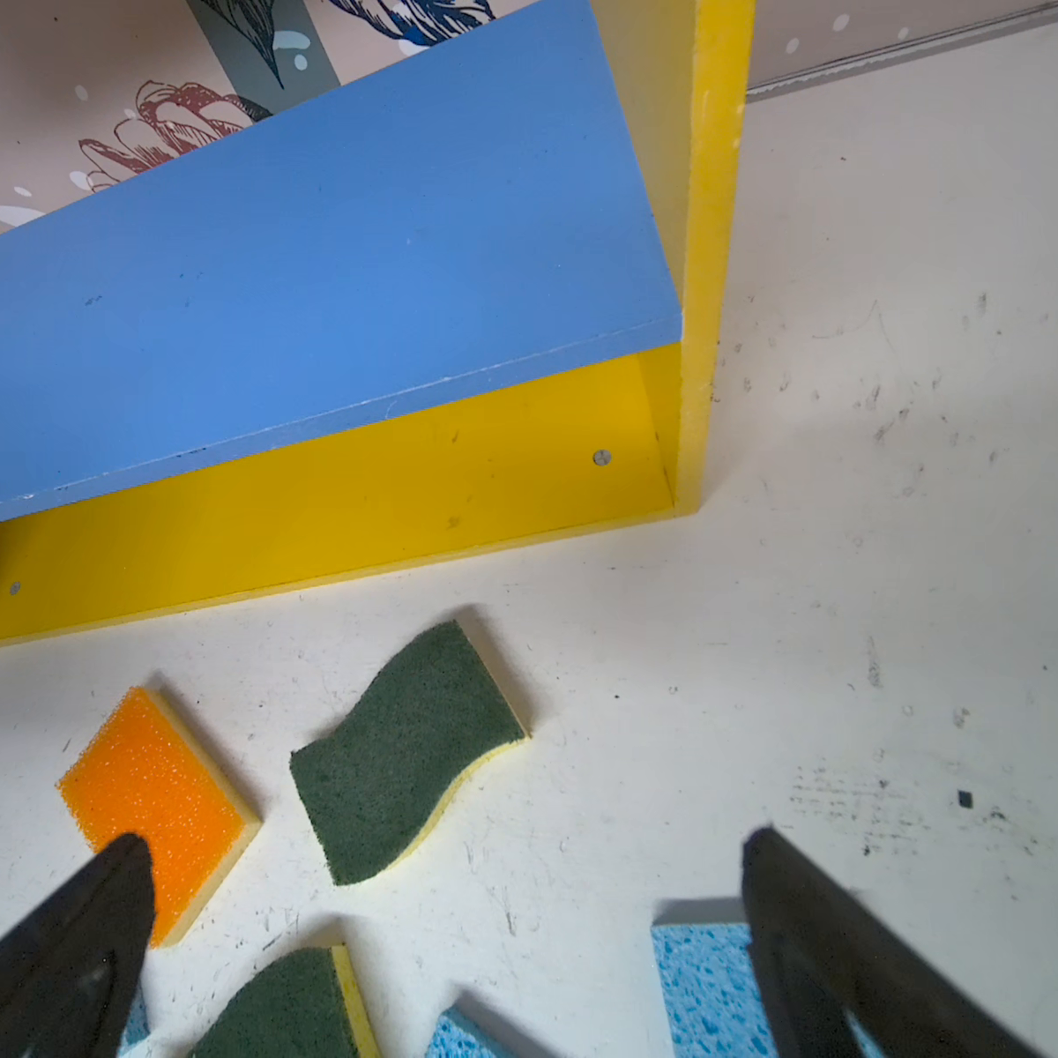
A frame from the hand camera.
Longest visible extent of the green sponge at 428,721?

11.0 cm.

Do you know how wide the green sponge at 428,721 is?

6.3 cm.

please estimate depth for the green sponge at 428,721

28.9 cm.

